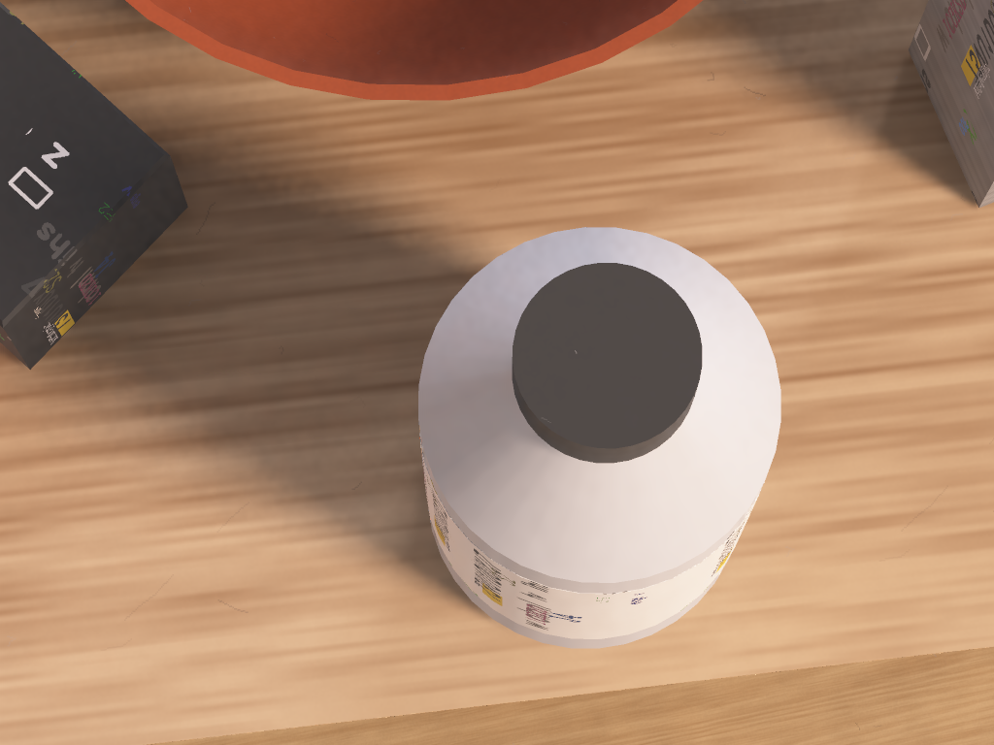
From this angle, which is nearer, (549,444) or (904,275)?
(549,444)

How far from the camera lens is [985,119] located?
0.64m

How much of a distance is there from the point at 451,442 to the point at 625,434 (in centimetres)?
4.3

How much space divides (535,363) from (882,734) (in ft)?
2.87

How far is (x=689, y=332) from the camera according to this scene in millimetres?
534

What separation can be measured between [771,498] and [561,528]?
0.358 ft

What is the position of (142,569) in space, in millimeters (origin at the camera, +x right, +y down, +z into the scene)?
(-68, 38, 655)

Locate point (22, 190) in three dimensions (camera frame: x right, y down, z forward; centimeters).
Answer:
(-8.8, -3.4, 62.9)

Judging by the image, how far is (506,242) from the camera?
2.192 feet

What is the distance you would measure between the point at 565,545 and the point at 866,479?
0.380 ft

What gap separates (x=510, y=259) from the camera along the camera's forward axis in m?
0.57

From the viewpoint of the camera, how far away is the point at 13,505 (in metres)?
0.66

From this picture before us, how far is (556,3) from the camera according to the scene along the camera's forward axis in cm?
66.0

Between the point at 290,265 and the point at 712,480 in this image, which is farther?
the point at 290,265

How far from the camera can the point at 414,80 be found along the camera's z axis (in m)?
0.63

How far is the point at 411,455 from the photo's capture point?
0.66 m

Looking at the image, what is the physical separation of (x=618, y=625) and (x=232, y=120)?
0.435 feet

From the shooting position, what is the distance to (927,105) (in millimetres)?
674

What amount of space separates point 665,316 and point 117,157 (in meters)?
0.14

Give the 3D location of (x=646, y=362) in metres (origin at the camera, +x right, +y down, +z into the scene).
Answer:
(0.024, -0.002, 0.533)
